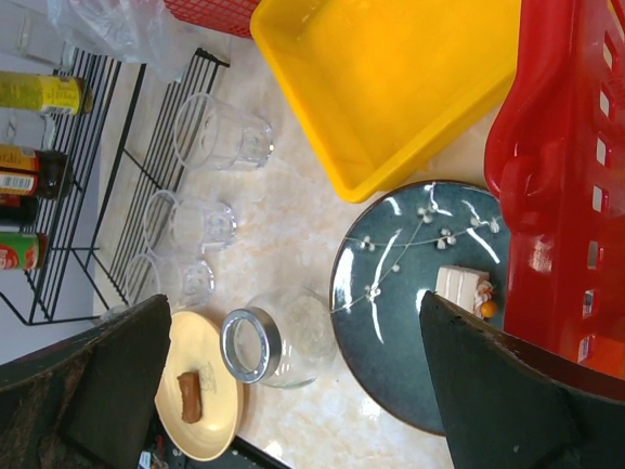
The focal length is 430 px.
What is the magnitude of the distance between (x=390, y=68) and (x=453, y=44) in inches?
2.45

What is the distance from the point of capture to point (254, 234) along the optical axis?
21.02 inches

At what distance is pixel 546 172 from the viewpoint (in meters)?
0.11

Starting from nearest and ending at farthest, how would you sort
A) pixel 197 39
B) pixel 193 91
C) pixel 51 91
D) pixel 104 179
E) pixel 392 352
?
pixel 392 352 < pixel 197 39 < pixel 51 91 < pixel 193 91 < pixel 104 179

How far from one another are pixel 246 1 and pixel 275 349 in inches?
13.85

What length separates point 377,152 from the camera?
42.0 cm

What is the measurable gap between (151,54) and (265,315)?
258mm

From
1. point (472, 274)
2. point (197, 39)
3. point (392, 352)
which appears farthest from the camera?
point (197, 39)

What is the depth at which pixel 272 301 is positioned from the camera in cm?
41.3

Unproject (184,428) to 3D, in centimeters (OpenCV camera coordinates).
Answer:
(-18.5, 28.0, 60.1)

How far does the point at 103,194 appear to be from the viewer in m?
0.78

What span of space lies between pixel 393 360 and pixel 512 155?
30.8 cm

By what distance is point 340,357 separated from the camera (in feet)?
1.46

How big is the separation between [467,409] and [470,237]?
0.864 feet

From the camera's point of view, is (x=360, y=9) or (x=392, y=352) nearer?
(x=392, y=352)

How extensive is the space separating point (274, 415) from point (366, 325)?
0.19 meters

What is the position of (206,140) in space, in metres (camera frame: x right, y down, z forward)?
(-0.130, -0.115, 0.520)

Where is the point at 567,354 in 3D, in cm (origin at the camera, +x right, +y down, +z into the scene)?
(7.6, 3.6, 12.5)

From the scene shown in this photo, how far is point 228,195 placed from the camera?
56.8cm

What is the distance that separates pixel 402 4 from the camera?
40.7 centimetres

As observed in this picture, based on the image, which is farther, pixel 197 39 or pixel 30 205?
pixel 30 205

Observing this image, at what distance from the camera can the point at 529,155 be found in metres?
0.12

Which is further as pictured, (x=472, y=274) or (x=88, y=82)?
(x=88, y=82)
